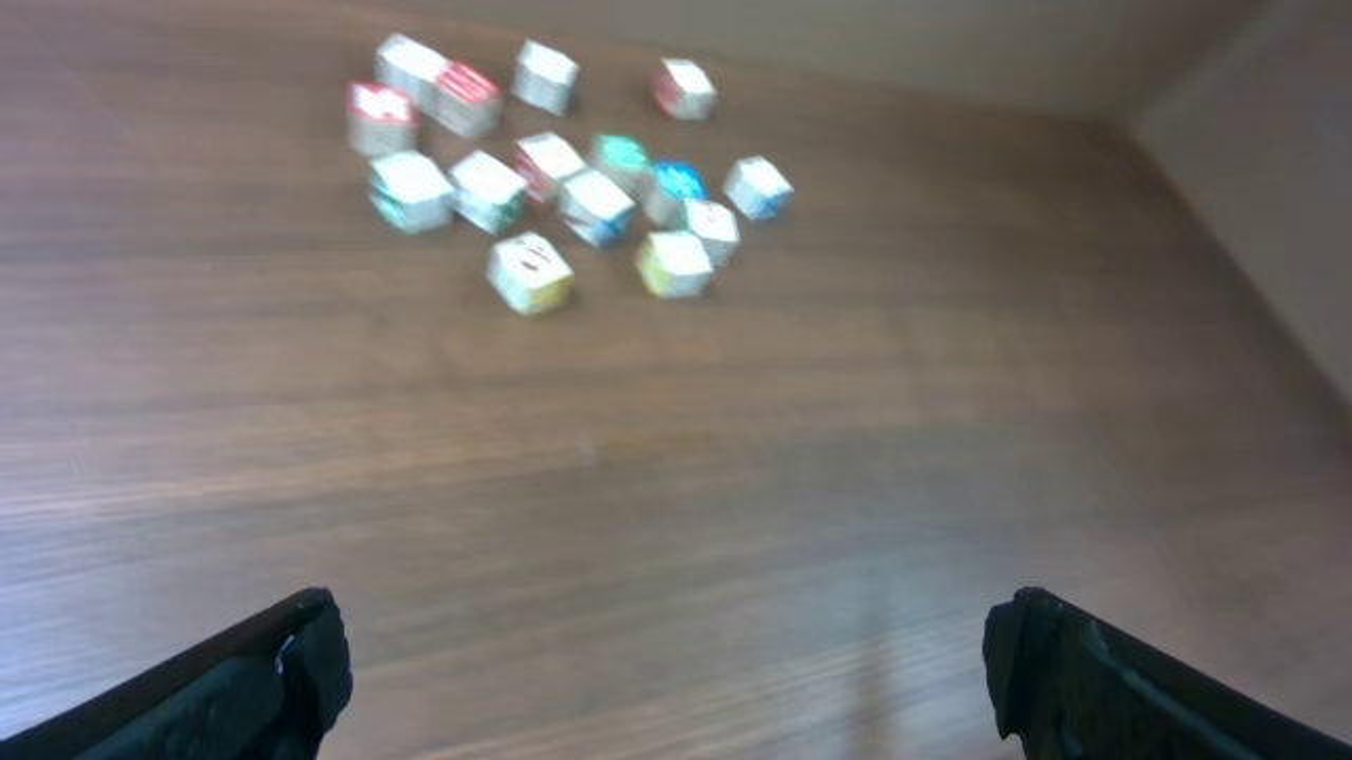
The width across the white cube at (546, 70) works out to 4.1 cm.
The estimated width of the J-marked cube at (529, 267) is 5.1 cm.
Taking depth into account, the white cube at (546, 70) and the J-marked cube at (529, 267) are 18.3 cm apart.
